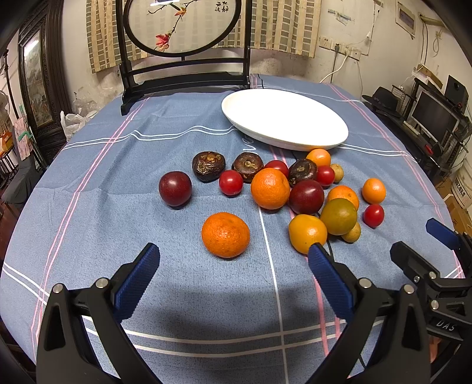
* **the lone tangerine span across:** 4.3 centimetres.
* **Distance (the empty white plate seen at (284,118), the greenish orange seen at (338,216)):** 26.9 centimetres.
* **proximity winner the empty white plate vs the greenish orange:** The greenish orange.
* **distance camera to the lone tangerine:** 14.8 centimetres.
